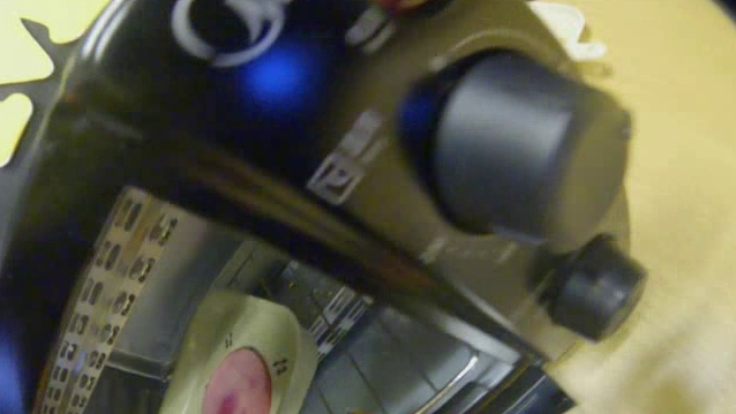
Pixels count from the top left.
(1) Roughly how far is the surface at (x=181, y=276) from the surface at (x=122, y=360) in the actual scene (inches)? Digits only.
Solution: 6.5
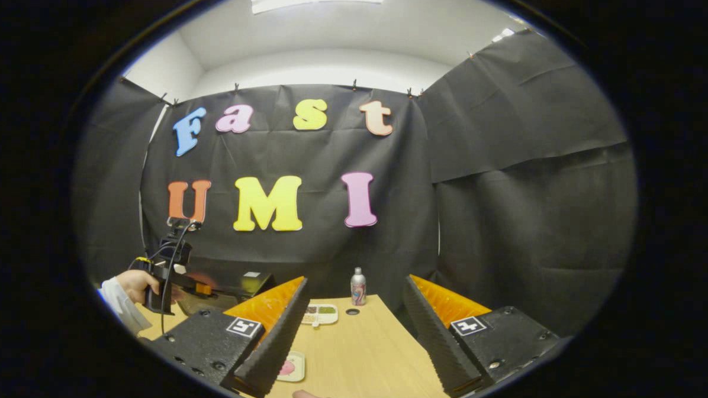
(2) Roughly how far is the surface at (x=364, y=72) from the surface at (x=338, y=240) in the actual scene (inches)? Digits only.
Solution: 61.0
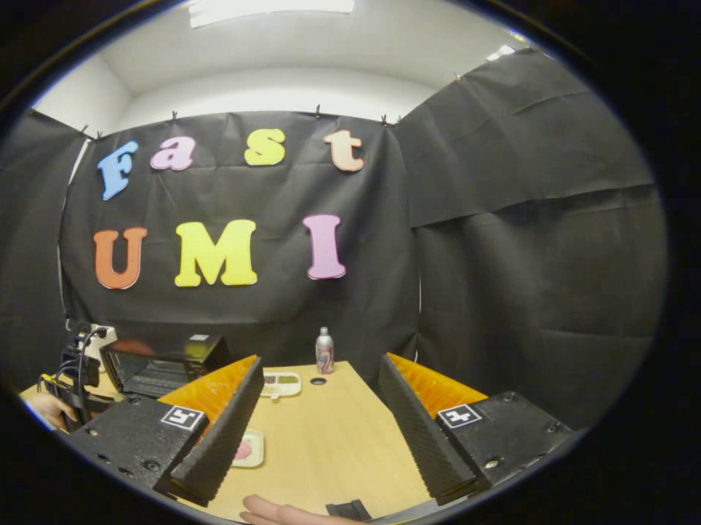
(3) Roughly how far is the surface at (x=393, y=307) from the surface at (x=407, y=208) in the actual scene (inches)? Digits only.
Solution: 23.7
